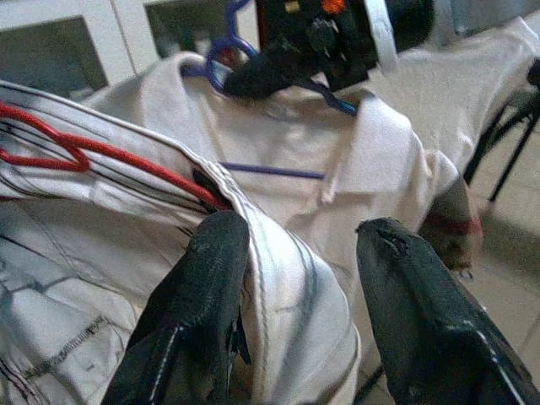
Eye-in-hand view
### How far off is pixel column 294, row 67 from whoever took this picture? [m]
0.225 metres.

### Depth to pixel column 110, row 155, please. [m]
0.143 metres.

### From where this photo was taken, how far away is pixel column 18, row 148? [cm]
17.1 centimetres.

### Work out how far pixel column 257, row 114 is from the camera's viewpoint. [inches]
11.1 inches.

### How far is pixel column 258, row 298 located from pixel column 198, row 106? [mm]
215 millimetres.

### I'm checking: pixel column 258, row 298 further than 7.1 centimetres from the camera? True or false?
True.

